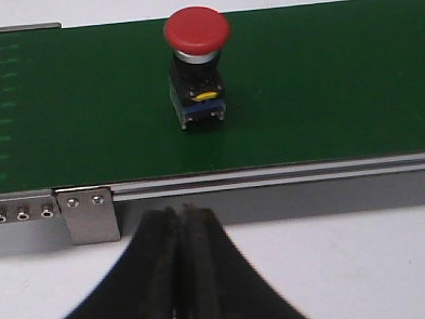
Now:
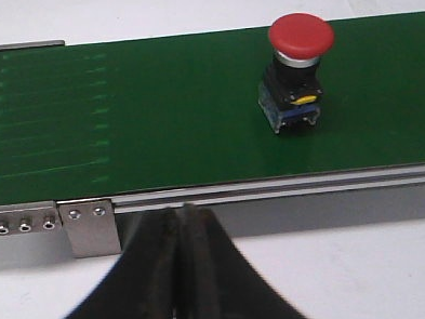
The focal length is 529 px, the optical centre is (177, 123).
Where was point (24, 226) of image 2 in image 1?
[22, 214]
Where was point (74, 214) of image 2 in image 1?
[72, 202]
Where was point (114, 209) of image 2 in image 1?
[112, 197]
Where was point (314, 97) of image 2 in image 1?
moved
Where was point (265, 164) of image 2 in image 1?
[266, 152]
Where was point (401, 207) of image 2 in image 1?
[402, 192]
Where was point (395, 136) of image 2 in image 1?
[397, 123]
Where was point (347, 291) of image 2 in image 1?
[347, 278]
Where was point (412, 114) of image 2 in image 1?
[415, 100]
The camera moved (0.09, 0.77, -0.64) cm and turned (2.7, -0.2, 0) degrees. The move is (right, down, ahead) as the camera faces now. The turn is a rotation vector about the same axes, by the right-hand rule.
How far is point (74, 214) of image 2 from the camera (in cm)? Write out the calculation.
In image 1: (72, 202)
Lens distortion: small
Corrected for the turn = (72, 202) rotated by (-2.7, 0.2, 0) degrees = (73, 228)
Shift in y = 228 − 214 = 14 px
Pixels from centre = 228 − 123 = 105 px
Depth = (focal length × move down − pixels from centre × move ahead) / shift = (529 × 0.77 − 105 × (-0.64)) / 14 = (407.33 − (-67.2)) / 14 = 474.53 / 14 = 33.9 cm
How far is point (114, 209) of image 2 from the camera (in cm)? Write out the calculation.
In image 1: (112, 197)
Lens distortion: small
Corrected for the turn = (112, 197) rotated by (-2.7, 0.2, 0) degrees = (113, 223)
Shift in y = 223 − 209 = 14 px
Pixels from centre = 223 − 123 = 100 px
Depth = (focal length × move down − pixels from centre × move ahead) / shift = (529 × 0.77 − 100 × (-0.64)) / 14 = (407.33 − (-64)) / 14 = 471.33 / 14 = 33.7 cm
